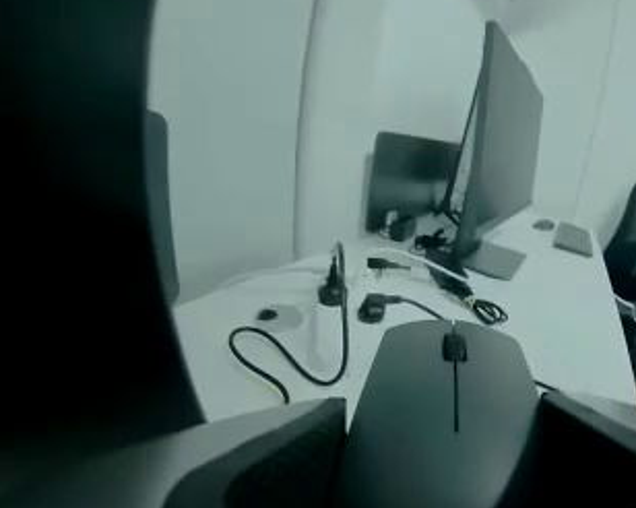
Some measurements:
<question>From this vantage point, how far off is the spot at pixel x=358, y=341?</question>
<answer>366 millimeters</answer>
<question>the spot at pixel x=634, y=213 further than 500 millimeters from cam
Write 1 for yes and 0 for no.</question>
<answer>1</answer>
<question>Say the depth of the spot at pixel x=414, y=424.</question>
<answer>92 millimeters</answer>
<question>Is the spot at pixel x=302, y=502 or is the spot at pixel x=488, y=40 the farther one from the camera?</question>
<answer>the spot at pixel x=488, y=40</answer>
<question>How much distance separates the camera from the spot at pixel x=236, y=176?</question>
<answer>744 millimeters</answer>
